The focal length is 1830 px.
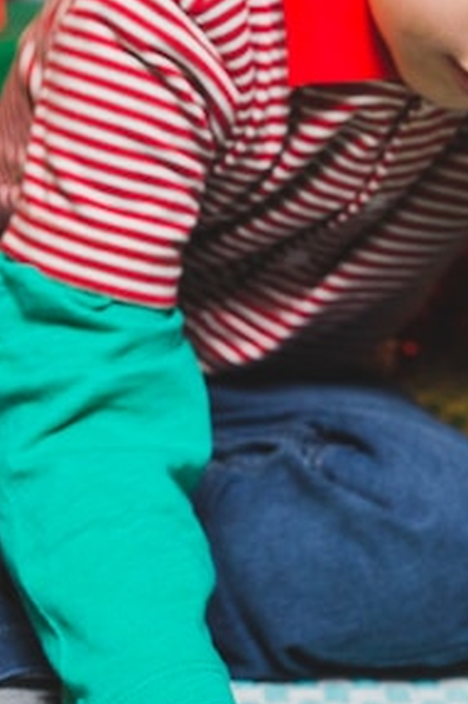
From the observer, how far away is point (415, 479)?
32.3 inches

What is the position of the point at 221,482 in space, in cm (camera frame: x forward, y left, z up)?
(84, 1, -6)

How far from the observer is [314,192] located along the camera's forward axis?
80cm

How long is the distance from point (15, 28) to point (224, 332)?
0.46 m

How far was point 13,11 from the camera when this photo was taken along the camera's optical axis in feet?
4.19

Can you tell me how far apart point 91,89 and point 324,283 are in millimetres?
167

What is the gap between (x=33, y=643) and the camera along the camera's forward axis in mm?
747

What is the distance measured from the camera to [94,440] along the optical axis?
0.70 metres

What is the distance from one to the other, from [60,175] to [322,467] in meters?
0.20

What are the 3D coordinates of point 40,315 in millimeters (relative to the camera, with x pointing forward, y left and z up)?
(722, 76, 14)

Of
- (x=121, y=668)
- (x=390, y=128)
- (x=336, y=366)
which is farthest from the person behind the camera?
(x=336, y=366)

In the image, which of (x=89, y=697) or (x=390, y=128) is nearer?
(x=89, y=697)

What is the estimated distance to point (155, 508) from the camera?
2.25 ft

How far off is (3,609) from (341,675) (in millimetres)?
167

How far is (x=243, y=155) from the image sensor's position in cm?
77

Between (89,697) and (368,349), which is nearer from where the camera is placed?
(89,697)

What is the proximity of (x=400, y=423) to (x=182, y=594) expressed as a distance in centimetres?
21

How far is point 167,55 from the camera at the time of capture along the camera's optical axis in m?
0.73

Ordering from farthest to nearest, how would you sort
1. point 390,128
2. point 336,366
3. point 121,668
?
point 336,366, point 390,128, point 121,668

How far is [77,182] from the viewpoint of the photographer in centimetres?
72

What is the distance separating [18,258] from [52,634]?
0.50 feet

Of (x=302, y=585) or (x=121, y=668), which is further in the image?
(x=302, y=585)

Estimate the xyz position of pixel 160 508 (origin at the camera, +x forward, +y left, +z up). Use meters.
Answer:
(0.69, 0.03, -0.06)
